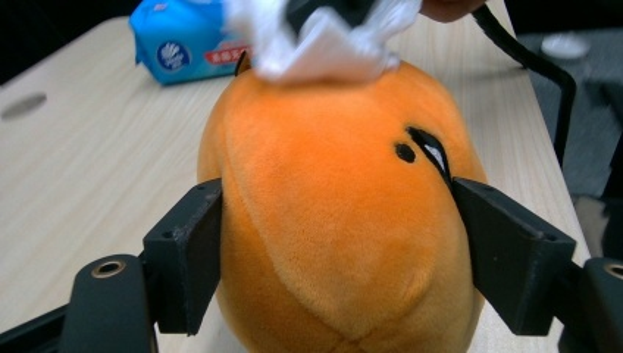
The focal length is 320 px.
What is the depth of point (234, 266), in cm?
7.5
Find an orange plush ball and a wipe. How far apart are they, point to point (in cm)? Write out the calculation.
Orange plush ball: at (335, 158), depth ≈ 7.3 cm
Wipe: at (335, 52), depth ≈ 9.3 cm
Offset in the image plane ≈ 3.2 cm
Depth offset = 9.3 − 7.3 = 2.0 cm
Straight-line distance = √(offset in the image plane² + depth offset²) = √(3.2² + 2.0²) = 3.8 cm
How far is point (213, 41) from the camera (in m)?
0.300
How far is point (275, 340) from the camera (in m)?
0.069
